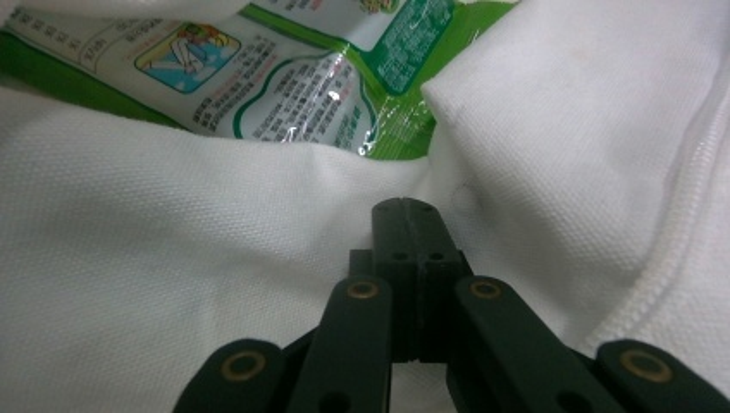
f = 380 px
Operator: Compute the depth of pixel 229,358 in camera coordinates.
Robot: It's about 2.3 inches away.
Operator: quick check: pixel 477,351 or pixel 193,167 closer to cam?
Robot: Closer: pixel 477,351
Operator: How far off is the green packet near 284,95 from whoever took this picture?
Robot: Approximately 4.4 inches.
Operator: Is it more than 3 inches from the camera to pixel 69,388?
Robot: Yes
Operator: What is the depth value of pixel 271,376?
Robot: Maybe 2.2 inches.
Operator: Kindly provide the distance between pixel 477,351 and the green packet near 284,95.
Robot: It's about 3.4 inches.
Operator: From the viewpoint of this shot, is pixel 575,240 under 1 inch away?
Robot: No
